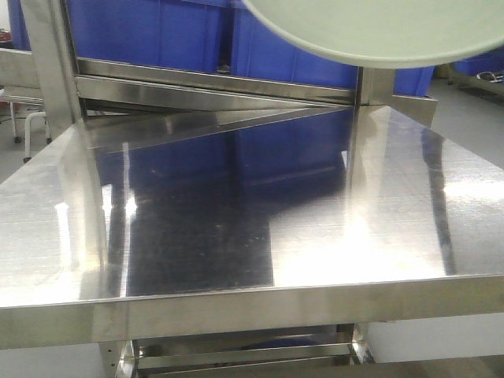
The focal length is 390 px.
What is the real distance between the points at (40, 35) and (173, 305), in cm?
64.6
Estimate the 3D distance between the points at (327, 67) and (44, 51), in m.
0.564
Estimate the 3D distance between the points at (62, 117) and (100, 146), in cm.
9.0
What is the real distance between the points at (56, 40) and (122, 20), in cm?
19.2
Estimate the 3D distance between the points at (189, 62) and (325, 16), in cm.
71.0
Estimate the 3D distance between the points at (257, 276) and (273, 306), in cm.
2.5
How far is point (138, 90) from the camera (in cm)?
76.2
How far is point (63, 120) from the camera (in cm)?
76.3
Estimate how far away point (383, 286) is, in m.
0.292
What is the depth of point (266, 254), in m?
0.325
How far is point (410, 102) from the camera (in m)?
0.873
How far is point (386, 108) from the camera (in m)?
0.813
